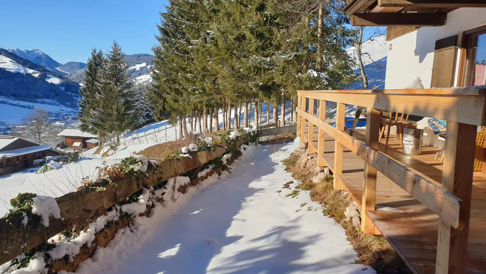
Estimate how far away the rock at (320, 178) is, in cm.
489.5
